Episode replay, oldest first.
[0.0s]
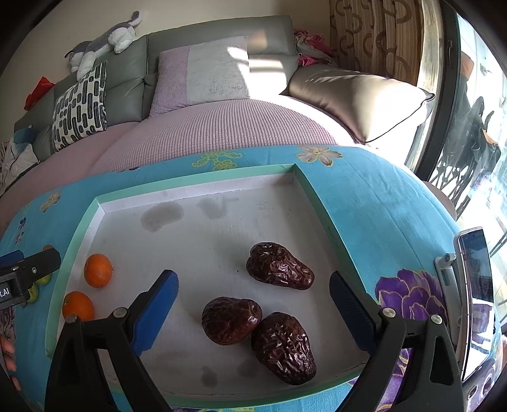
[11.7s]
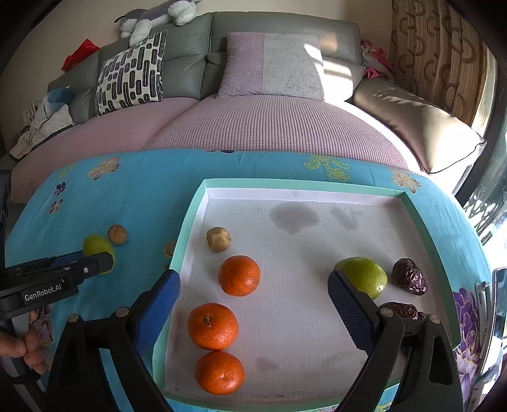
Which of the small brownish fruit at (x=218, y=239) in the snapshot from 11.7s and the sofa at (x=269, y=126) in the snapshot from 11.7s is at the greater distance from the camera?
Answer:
The sofa.
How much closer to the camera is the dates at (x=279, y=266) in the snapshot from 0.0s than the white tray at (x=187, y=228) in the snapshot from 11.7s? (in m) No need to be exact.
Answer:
0.05 m.
